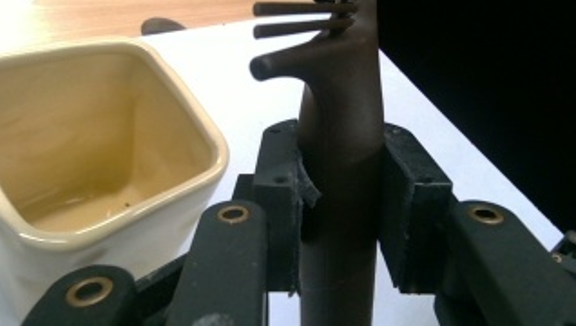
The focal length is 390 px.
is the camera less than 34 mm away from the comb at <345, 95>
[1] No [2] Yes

1

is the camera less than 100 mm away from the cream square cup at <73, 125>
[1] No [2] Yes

1

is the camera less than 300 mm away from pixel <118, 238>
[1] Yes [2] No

1

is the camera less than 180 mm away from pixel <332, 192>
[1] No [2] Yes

2

